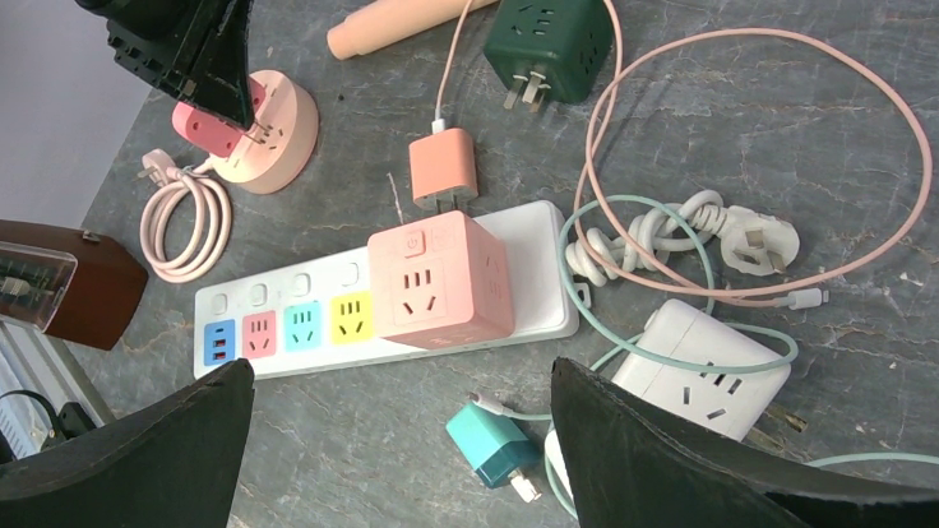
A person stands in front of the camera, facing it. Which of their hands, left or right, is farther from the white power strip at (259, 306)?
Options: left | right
left
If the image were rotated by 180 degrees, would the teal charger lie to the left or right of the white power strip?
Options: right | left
left
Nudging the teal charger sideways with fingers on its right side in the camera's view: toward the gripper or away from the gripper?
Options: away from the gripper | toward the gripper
toward the gripper
